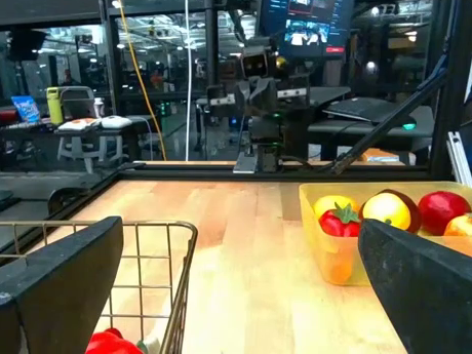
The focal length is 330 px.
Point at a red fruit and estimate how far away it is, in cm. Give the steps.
Location: (444, 205)
Opposite edges: (422, 224), (457, 195)
Apparent size = √((457 - 422)² + (224 - 195)²) = 45 px
Real size ≈ 5.4 cm
Distance = focal length · real size / apparent size = 330 · 5.4 / 45 = 39.6 cm
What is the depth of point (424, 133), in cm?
94.8
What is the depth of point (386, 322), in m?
0.331
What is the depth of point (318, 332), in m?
0.323
